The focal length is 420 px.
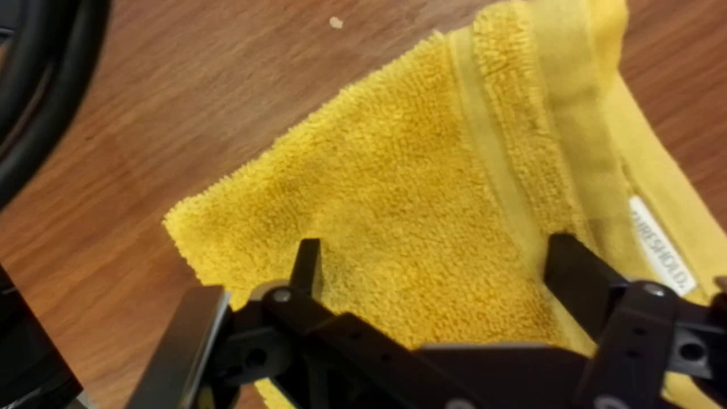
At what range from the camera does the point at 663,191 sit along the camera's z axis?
0.158 m

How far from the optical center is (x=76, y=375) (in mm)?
204

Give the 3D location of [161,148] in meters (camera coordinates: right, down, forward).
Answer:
(-0.092, -0.026, 0.186)

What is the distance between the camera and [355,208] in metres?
0.168

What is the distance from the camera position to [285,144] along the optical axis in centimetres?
16.9

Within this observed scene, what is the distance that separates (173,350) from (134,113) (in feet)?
0.442

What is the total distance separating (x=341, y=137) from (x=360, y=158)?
11 millimetres

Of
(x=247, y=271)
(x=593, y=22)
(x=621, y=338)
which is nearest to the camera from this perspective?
(x=621, y=338)

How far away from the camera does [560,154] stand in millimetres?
152

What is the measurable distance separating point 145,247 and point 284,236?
71mm

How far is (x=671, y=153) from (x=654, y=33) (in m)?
0.047

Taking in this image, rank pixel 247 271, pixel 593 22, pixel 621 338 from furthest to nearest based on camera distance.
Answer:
pixel 247 271, pixel 593 22, pixel 621 338

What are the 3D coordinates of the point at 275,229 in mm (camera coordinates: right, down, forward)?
(-37, 9, 173)

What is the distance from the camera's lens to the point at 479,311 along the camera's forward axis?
0.539 feet

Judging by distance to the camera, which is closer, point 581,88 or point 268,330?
point 268,330

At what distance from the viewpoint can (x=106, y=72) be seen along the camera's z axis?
18.4 cm

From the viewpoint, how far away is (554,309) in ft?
0.532

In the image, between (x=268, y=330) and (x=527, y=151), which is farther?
(x=527, y=151)

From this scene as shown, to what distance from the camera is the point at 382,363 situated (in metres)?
0.081

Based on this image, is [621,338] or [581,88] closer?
[621,338]

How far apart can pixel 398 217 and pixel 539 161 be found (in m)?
0.056

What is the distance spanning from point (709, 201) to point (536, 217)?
73 mm

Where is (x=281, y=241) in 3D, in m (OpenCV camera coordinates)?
(-0.035, 0.014, 0.173)
